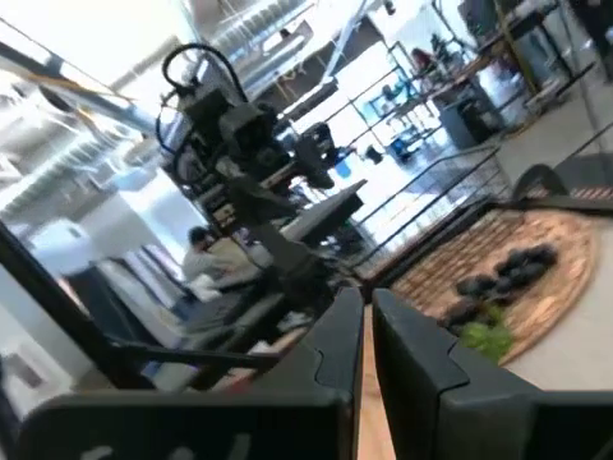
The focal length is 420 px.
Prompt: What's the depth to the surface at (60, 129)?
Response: 3.74 m

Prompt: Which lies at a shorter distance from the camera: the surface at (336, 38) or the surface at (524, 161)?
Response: the surface at (524, 161)

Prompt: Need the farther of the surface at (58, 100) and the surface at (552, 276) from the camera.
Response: the surface at (58, 100)

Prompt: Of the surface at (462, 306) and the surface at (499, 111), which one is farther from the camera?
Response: the surface at (499, 111)

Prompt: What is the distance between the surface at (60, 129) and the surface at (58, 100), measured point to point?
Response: 0.35 m

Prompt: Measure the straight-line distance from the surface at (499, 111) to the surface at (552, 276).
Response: 4.68 m

